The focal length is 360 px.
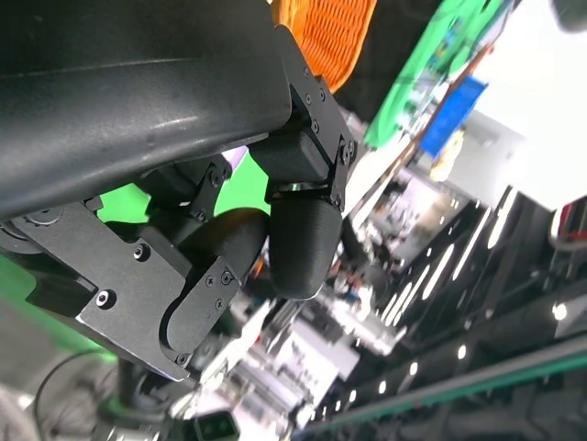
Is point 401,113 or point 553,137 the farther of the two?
point 553,137

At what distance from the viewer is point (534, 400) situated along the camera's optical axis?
11.995 ft

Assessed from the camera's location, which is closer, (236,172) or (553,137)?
(236,172)

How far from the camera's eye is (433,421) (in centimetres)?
476.4

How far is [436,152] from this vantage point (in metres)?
1.12

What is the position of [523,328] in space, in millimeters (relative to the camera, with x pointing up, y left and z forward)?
(-1229, -2580, 4116)

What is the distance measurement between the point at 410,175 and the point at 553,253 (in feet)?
8.38

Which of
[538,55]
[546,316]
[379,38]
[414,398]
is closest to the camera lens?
[379,38]

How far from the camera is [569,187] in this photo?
2.00 m

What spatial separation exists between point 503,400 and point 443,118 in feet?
13.63

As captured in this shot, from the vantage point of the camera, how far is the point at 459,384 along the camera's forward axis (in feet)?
14.37

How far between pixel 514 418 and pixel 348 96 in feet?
13.71

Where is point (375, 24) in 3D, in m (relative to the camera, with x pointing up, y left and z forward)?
(0.503, -0.193, 0.912)

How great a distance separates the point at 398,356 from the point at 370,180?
5092mm

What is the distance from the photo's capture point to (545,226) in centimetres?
471.0

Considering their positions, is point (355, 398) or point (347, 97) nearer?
point (347, 97)

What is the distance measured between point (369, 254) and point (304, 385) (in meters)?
4.02

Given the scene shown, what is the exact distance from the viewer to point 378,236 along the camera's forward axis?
6.45 meters

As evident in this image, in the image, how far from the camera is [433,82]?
0.99 m

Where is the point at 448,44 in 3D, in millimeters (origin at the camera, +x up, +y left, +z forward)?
(498, -416, 1003)

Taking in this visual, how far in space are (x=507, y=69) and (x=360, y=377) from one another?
18.022 ft

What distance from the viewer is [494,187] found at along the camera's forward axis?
141.5 centimetres

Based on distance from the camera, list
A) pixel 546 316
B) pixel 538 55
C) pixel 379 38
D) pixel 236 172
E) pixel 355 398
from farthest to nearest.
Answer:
pixel 355 398 → pixel 546 316 → pixel 538 55 → pixel 379 38 → pixel 236 172
